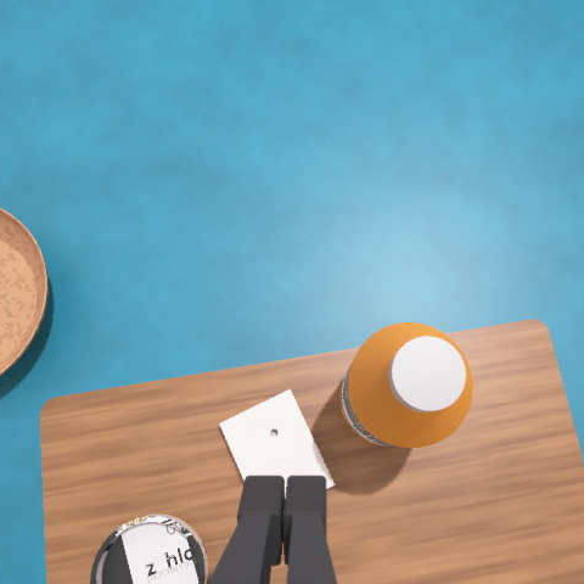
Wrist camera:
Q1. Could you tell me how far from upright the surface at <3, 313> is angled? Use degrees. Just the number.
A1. 90

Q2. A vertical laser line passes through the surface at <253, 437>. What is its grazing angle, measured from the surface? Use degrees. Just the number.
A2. 90

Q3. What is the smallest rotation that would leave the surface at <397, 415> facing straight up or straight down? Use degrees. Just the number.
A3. 60

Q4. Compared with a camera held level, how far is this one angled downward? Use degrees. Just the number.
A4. 75

